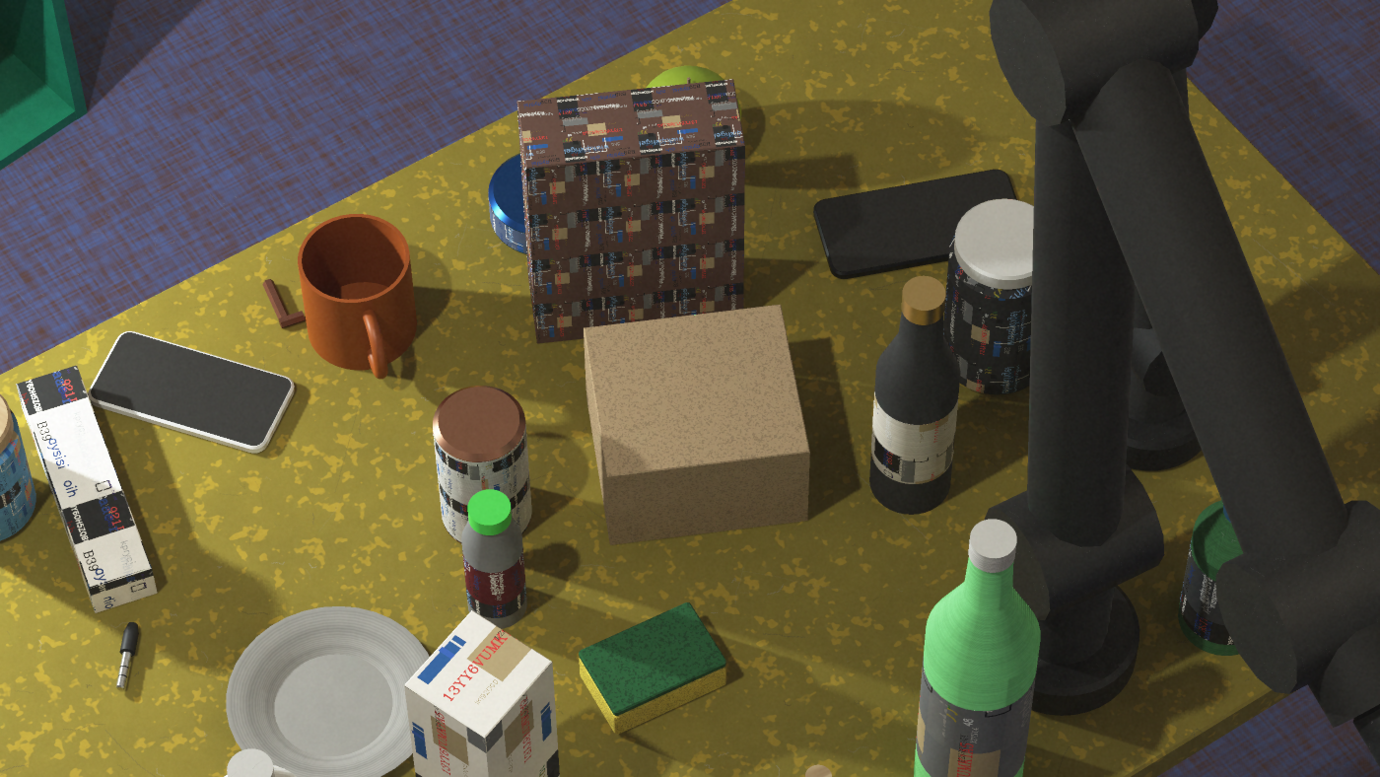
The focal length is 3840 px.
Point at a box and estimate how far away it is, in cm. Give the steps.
Pixel: (696, 424)
Edges: (684, 316), (711, 531)
Size in pixels = sqrt((711 - 684)^2 + (531 - 316)^2) = 217 px
True size ≈ 15.8 cm
Distance = focal length * true size / size in pixels = 3840 * 15.8 / 217 = 279.6 cm
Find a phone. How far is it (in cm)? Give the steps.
Pixel: (191, 391)
Edges: (102, 365), (280, 418)
Size in pixels = sqrt((280 - 102)^2 + (418 - 365)^2) = 186 px
True size ≈ 14.4 cm
Distance = focal length * true size / size in pixels = 3840 * 14.4 / 186 = 297.3 cm
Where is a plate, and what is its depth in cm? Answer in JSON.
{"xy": [326, 693], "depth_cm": 272.9}
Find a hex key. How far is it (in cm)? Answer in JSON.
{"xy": [280, 306], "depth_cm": 292.4}
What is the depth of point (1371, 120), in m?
3.88
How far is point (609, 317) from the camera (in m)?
2.90
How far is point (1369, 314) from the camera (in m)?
2.92
